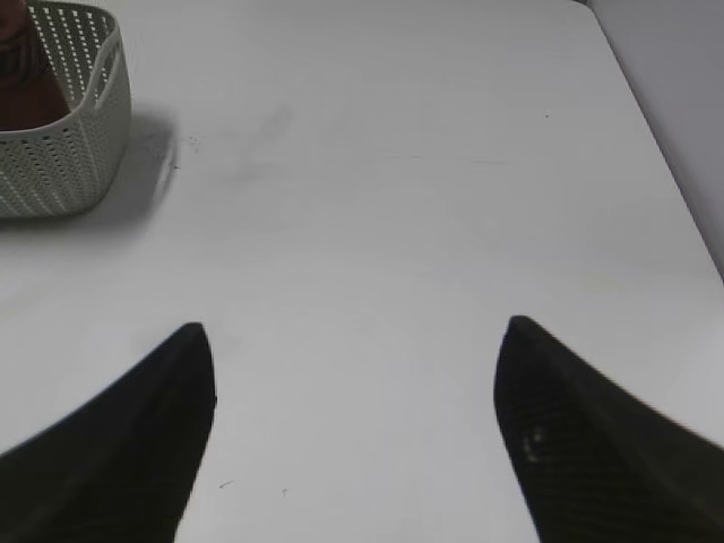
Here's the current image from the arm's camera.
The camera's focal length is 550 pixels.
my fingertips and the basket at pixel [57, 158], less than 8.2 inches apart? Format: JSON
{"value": false}

